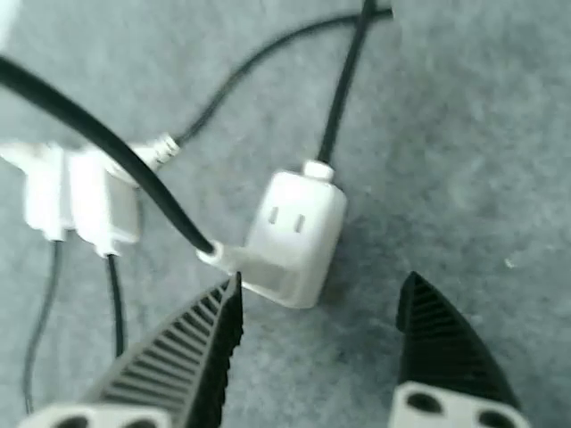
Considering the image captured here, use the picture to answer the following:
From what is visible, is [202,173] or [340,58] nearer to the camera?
[340,58]

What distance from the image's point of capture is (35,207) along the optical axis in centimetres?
24.8

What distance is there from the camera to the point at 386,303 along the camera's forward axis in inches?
5.86

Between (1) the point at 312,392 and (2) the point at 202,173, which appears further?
(2) the point at 202,173

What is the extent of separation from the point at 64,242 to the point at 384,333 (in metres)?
0.211

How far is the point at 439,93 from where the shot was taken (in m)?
0.154

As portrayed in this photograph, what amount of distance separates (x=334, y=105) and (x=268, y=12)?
0.231 ft

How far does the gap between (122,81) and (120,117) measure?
2.5cm

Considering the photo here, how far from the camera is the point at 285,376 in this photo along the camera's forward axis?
0.538ft

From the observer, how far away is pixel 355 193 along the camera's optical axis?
0.163 meters

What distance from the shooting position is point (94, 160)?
211 mm

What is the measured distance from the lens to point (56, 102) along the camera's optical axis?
0.078 metres

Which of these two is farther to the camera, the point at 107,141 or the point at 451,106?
the point at 451,106

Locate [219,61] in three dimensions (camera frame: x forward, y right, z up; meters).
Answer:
(0.217, -0.034, 0.083)

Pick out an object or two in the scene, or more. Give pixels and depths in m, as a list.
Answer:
- white socket (294, 235): 0.151 m

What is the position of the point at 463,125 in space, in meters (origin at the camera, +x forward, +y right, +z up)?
(0.147, 0.066, 0.033)

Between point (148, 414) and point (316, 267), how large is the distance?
0.093 metres

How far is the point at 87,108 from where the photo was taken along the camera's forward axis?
27.3 centimetres
